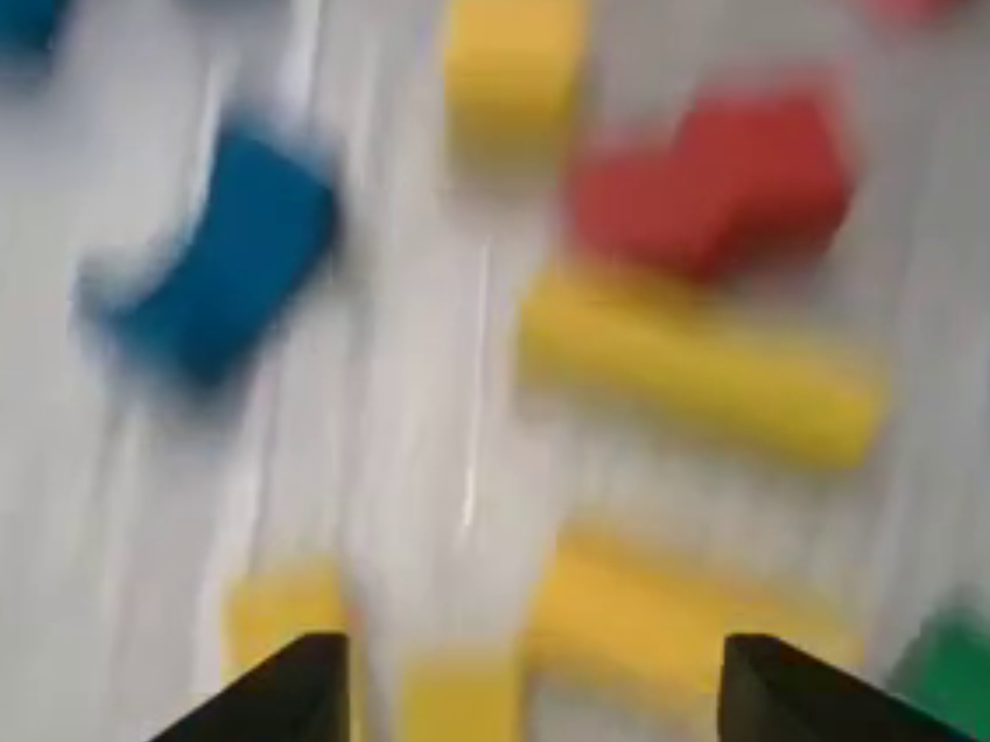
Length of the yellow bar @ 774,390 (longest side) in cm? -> 7.5 centimetres.
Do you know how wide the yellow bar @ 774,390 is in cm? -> 2.3 centimetres.
